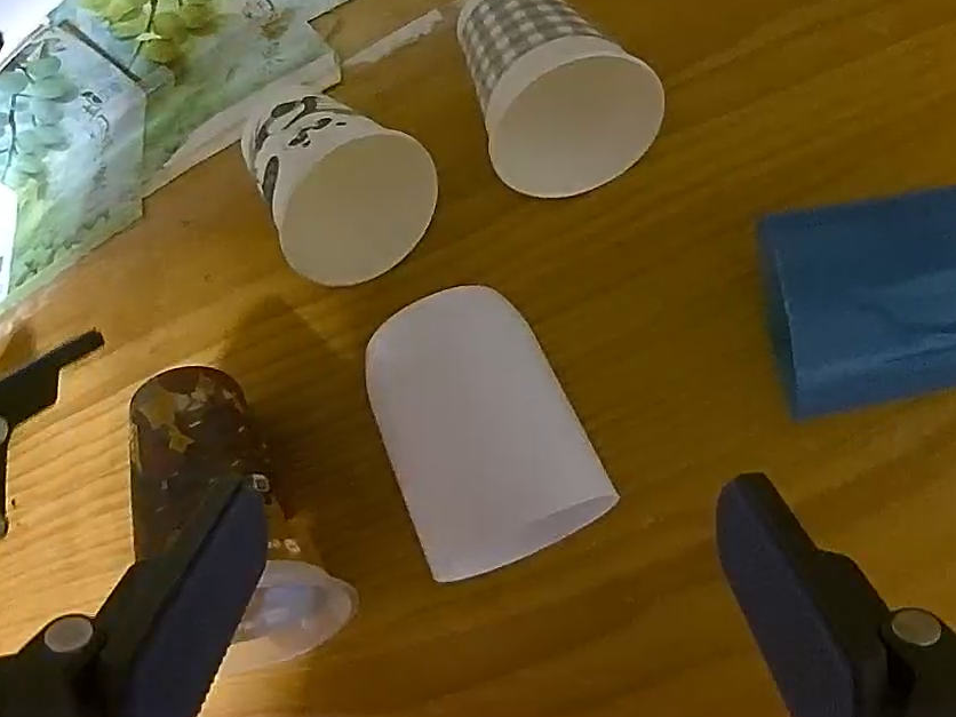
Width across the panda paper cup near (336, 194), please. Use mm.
69 millimeters
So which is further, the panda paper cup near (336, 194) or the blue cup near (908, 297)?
the panda paper cup
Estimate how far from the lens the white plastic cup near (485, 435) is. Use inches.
8.7 inches
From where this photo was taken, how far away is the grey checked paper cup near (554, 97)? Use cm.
25.6 centimeters
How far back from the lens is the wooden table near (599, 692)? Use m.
0.226 meters
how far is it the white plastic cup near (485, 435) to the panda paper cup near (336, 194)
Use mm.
120 millimeters
